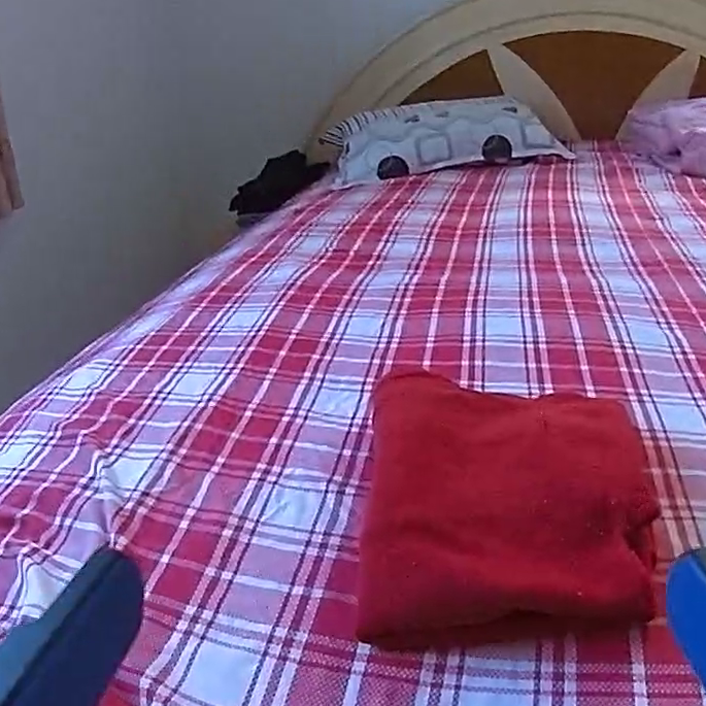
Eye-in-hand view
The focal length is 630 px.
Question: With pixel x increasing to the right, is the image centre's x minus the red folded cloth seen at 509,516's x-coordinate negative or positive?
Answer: negative

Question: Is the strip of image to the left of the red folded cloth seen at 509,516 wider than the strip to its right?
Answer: yes

